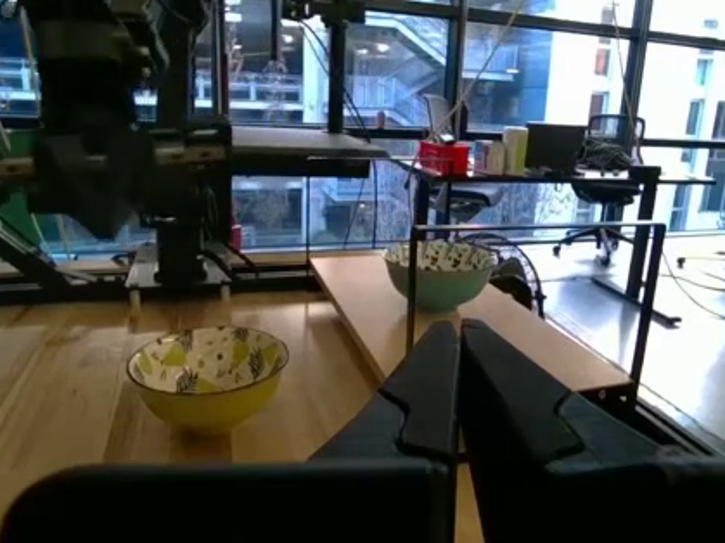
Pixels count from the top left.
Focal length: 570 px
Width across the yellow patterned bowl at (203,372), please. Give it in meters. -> About 0.111 meters.
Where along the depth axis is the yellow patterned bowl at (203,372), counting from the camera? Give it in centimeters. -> I'd say 48.0 centimeters.
